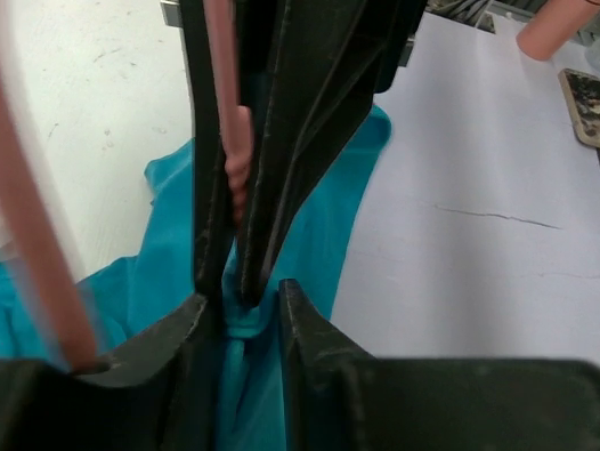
Input: Along the viewing direction, how far away is the spot at [544, 331]?
Output: 19.5 inches
Input: From this vantage point, how far off is the spot at [591, 425]?
Output: 1.3 inches
Input: Which is nearer in depth, the spot at [297, 150] or the spot at [81, 201]?
Output: The spot at [297, 150]
Input: Tell me how far into the scene the spot at [550, 145] sits, measured from the camera.
Output: 25.8 inches
Input: Could you estimate how far the spot at [561, 280] is from the camera?
Output: 21.3 inches
